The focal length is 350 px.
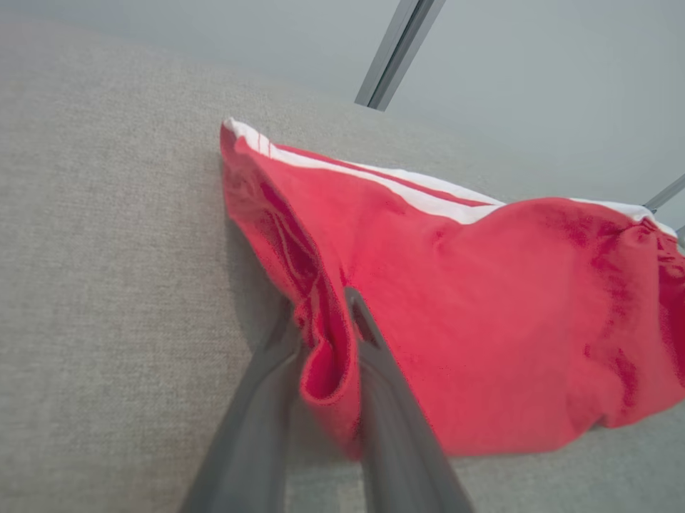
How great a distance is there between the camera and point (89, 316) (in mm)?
111

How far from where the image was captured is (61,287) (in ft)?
0.369

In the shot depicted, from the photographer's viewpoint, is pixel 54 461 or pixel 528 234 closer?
pixel 54 461

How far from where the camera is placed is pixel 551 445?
0.157 meters

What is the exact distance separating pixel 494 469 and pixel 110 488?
0.142 metres

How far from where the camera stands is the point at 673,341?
20.9cm

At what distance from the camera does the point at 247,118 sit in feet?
0.749

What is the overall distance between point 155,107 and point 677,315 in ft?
1.101

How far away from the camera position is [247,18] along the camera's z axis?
1.655ft

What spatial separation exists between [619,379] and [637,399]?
12 mm

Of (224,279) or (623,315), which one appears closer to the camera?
(224,279)

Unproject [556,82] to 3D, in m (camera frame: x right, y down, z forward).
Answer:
(0.428, -0.350, 0.719)

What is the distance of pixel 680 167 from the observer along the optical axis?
1026 millimetres

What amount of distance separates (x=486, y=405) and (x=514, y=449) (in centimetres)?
2.7

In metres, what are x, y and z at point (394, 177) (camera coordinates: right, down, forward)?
(0.032, -0.049, 0.225)

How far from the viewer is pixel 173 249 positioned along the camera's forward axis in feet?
0.458

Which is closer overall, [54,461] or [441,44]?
[54,461]

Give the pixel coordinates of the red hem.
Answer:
(325,356)
